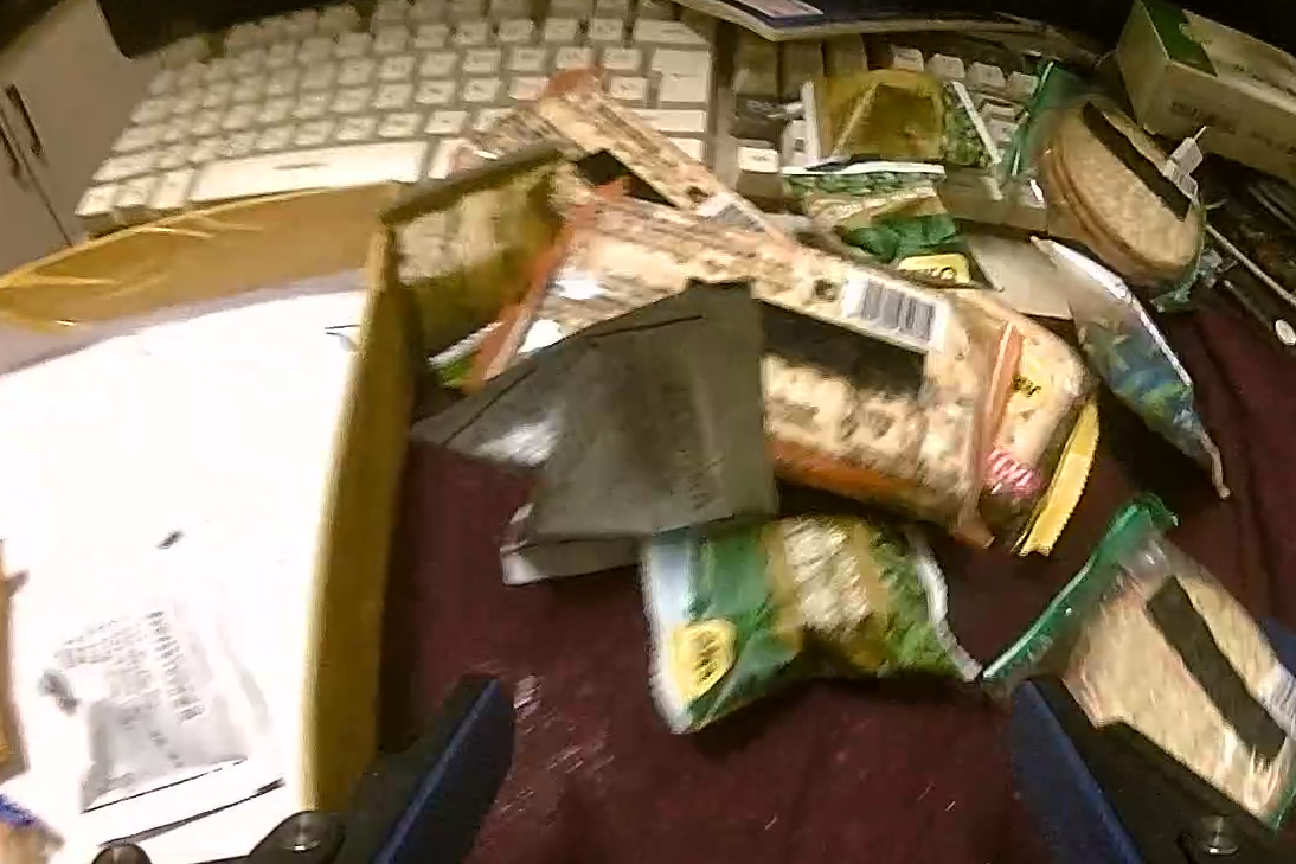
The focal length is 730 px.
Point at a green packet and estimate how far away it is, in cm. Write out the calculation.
Position in the image: (768, 607)
Opposite edges: (785, 518), (814, 676)
Size in the image = √((814 − 785)² + (676 − 518)²) = 161 px
Actual size ≈ 3.4 cm
Distance = focal length × actual size ÷ size in the image = 730 × 3.4 ÷ 161 = 15.4 cm
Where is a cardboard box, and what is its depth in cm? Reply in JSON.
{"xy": [242, 254], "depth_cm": 18.7}
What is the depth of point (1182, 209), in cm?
23.8
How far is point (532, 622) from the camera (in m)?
0.166
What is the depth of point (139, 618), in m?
0.137
